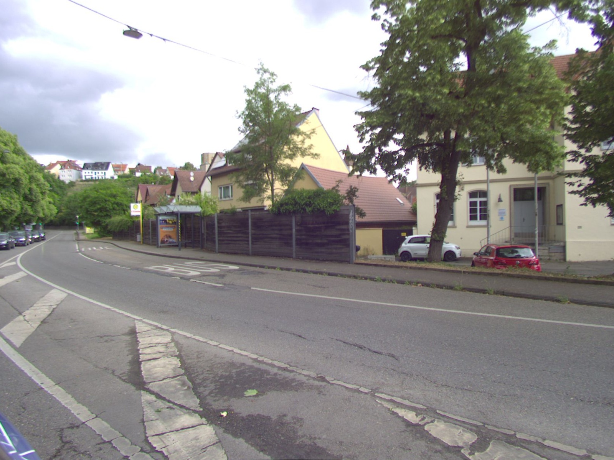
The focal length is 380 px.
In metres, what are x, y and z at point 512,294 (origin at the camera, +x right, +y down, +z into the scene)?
(4.30, 1.30, 8.09)

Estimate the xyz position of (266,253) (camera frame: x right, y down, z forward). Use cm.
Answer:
(-180, 104, 1711)

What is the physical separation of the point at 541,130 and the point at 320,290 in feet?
32.2

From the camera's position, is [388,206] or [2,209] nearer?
[388,206]

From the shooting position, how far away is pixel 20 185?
50.3 meters

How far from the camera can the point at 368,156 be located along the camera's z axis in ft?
50.4

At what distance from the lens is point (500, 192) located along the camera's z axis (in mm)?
23576

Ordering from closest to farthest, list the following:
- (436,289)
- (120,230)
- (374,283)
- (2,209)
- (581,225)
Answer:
(436,289) → (374,283) → (581,225) → (120,230) → (2,209)

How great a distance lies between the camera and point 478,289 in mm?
8594

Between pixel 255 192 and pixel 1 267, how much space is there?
35.7 feet

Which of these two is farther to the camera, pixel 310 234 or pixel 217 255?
pixel 217 255

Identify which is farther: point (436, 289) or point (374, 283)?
point (374, 283)

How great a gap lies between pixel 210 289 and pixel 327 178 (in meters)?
21.8

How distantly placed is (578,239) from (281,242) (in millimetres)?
15552

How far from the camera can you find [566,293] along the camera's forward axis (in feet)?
25.1

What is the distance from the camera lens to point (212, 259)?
16761 mm

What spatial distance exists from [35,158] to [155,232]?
149 ft

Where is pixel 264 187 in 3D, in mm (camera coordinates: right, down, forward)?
(-1934, -1873, 17216)

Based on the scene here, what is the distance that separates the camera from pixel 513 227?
23.2 metres

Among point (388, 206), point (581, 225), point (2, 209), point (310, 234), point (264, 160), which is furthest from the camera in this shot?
point (2, 209)

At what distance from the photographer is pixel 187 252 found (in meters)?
20.8

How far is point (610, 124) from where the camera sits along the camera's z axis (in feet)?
29.6

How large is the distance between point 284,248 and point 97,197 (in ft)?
132
